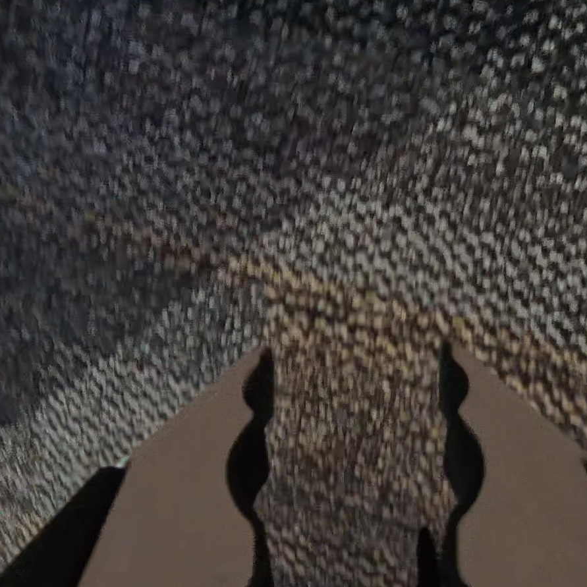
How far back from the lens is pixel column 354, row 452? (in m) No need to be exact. 0.25 meters
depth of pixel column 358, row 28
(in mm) 253 millimeters
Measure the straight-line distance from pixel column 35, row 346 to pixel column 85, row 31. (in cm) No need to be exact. 15 centimeters
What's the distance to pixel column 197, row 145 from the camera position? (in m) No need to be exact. 0.27 meters
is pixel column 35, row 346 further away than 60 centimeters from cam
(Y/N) N
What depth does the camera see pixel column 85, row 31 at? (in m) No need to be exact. 0.29 meters
